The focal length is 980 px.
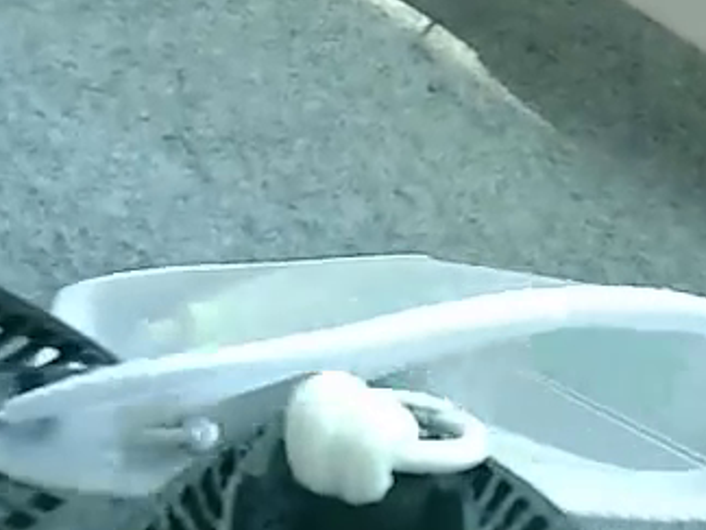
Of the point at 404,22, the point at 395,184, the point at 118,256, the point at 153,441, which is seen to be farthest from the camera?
the point at 404,22

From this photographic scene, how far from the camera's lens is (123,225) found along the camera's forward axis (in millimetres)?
344

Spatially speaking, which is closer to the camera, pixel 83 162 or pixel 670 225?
pixel 83 162

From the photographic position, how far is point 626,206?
40.8cm

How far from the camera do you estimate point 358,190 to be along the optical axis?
37.8 centimetres

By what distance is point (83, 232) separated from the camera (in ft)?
1.11

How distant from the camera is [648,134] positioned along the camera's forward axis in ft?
1.43

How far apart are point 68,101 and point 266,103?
74 mm

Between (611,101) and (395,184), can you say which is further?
(611,101)

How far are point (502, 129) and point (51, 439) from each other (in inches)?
12.06

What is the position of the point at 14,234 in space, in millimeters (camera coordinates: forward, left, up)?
(332, 111, 10)

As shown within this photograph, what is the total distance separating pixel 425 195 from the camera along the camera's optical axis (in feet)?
1.26

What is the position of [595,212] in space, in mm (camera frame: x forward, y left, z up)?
(402, -101, 22)

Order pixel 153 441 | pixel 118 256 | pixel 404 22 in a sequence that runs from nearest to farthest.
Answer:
pixel 153 441
pixel 118 256
pixel 404 22

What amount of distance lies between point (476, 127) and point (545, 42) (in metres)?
0.07

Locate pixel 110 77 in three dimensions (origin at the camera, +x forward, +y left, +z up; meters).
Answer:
(0.379, 0.092, 0.071)

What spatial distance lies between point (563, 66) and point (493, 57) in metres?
0.04

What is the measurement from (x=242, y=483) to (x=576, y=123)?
0.35m

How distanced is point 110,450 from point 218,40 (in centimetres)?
28.9

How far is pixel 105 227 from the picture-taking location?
342mm

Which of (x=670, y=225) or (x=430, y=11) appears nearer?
(x=670, y=225)

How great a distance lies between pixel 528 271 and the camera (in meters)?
0.38

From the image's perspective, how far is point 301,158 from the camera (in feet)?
1.25
